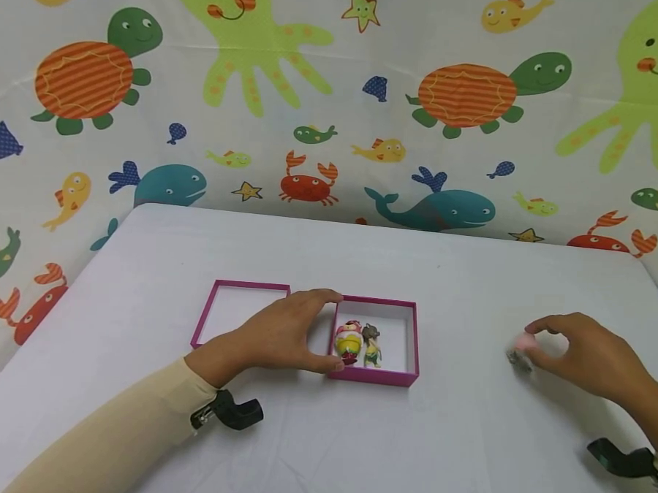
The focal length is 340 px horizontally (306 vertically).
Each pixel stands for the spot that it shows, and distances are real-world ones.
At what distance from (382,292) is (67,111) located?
0.577m

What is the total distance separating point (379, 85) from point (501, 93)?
19.4 centimetres

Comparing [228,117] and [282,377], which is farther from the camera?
[228,117]

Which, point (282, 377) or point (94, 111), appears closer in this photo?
point (282, 377)

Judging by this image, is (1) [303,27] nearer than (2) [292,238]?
Yes

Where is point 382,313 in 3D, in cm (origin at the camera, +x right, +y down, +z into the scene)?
(8.5, 11.8, 54.5)

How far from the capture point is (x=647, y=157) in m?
0.522

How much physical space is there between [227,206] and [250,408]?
1.743 ft

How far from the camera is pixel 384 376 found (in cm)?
46.7

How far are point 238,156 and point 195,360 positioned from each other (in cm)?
48.1

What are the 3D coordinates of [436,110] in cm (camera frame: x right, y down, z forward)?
(17.8, -25.2, 55.9)

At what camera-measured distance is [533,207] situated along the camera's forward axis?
0.652 meters

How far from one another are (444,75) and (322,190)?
36.0 cm

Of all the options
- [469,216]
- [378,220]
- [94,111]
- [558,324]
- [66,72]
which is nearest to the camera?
[558,324]

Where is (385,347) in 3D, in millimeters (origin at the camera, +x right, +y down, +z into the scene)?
(85, 168, 511)

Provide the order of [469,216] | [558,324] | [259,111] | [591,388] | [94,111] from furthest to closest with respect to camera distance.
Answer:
[469,216], [259,111], [94,111], [558,324], [591,388]

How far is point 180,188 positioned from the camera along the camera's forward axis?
74.7 centimetres

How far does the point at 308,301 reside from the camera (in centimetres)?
45.2

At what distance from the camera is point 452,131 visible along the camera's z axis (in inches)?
22.93

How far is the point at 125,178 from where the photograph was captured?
66.3 cm

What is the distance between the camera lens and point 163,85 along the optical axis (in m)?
0.587

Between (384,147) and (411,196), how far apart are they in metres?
0.137

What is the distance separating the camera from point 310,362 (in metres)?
0.412
